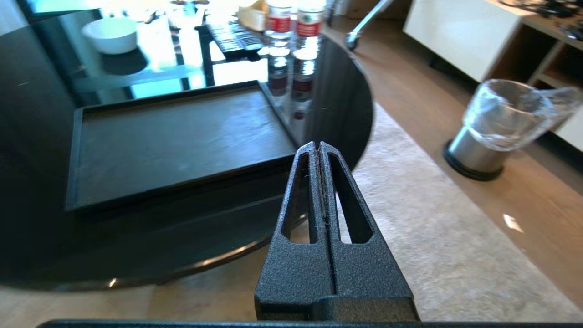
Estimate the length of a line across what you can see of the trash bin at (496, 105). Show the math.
Real size ≈ 24.2 cm
Opposite edges: (479, 85), (528, 143)
Size in pixels = √((528 - 479)² + (143 - 85)²) = 76 px
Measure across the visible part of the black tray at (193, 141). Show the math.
Real size ≈ 34.6 cm
Opposite edges: (70, 161), (283, 127)
Size in pixels = √((283 - 70)² + (161 - 127)²) = 216 px
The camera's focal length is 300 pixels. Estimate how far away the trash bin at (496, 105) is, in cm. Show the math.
Distance from the camera = focal length × real size / size in pixels = 300 × 24.2 / 76 = 95.5 cm
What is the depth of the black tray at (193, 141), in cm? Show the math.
Distance from the camera = focal length × real size / size in pixels = 300 × 34.6 / 216 = 48.1 cm
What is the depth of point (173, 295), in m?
0.774
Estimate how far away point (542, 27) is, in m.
1.108
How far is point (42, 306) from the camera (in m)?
0.750
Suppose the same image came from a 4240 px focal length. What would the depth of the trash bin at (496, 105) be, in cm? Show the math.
Distance from the camera = focal length × real size / size in pixels = 4240 × 24.2 / 76 = 1350.1 cm
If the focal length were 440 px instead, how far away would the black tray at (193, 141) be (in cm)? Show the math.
Distance from the camera = focal length × real size / size in pixels = 440 × 34.6 / 216 = 70.5 cm
